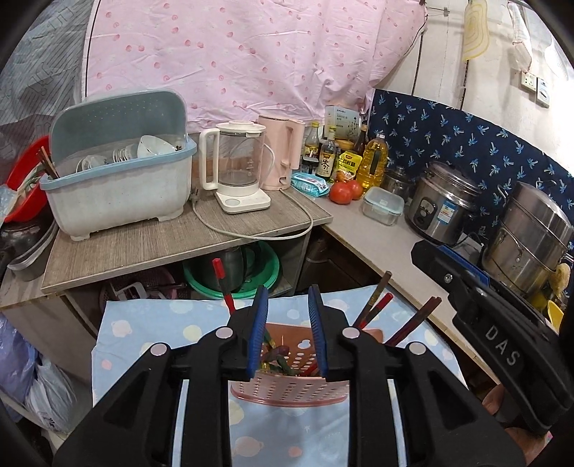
> How far does the point at (x=317, y=421) lie from the point of view of this shot (cm)? Reply in plain English.
That's 24.4 cm.
> What distance separates the point at (x=148, y=107) from the camera (cm)? Reply in plain English.
Roughly 43.6 cm from the viewpoint.
> Which is nearer to us in this shot, the point at (x=225, y=292) or the point at (x=221, y=240)? Reply in plain English.
The closer one is the point at (x=225, y=292).
> What's the depth of the point at (x=145, y=281) in this frame (cm)? Reply in plain English.
63.3 cm, roughly.
> At what distance from the camera does the point at (x=252, y=106) appear (cm)? Reply in plain English.
About 71.0 cm.
